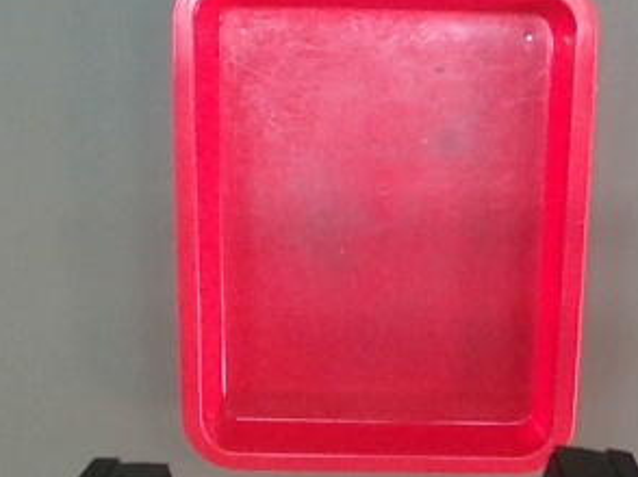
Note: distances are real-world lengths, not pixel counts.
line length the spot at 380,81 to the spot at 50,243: 9.9 inches
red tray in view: Yes
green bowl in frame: No
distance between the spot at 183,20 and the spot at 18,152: 6.0 inches
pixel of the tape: Can't see any tape
